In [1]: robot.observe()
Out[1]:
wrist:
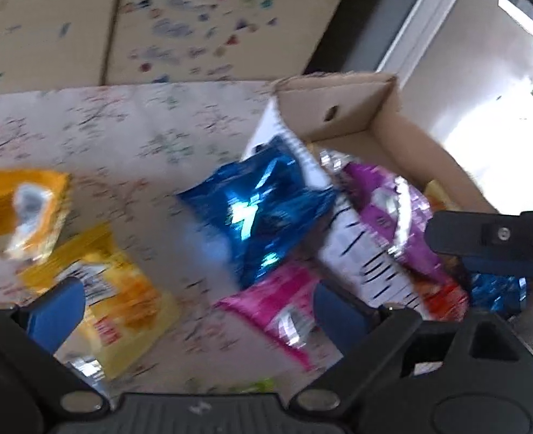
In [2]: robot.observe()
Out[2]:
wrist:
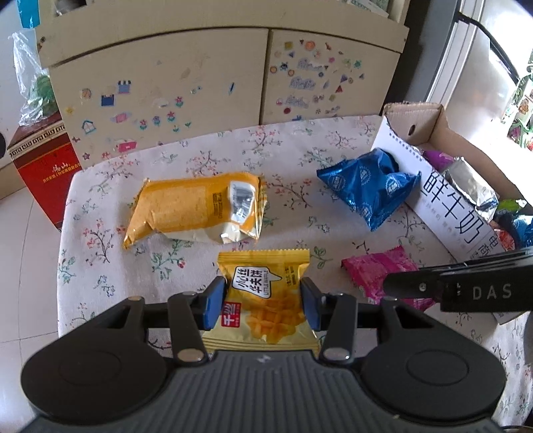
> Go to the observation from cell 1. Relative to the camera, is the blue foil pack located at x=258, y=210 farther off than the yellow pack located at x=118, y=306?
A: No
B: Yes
B
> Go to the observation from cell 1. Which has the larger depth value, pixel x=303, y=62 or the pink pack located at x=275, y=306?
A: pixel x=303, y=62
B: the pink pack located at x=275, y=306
A
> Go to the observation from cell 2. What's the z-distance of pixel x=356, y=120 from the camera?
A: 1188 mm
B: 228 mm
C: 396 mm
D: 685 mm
C
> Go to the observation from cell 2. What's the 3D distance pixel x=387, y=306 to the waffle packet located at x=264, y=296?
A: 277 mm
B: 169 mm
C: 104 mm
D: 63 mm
D
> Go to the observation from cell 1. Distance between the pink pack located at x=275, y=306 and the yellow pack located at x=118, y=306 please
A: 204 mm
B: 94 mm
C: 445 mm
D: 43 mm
B
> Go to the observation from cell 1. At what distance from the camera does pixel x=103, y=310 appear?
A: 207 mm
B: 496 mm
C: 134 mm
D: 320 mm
A
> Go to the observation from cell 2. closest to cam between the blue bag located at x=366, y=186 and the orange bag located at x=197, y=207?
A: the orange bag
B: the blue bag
A
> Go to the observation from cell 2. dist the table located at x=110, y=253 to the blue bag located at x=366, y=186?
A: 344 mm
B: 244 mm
B
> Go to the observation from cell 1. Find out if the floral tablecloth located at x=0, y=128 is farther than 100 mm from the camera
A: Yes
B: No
A
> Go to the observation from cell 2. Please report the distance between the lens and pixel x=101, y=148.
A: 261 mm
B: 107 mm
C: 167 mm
A
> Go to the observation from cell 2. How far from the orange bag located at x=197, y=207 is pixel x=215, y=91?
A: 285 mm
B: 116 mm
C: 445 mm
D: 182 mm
D
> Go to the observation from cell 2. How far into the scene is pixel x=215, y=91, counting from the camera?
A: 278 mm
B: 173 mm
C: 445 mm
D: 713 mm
A
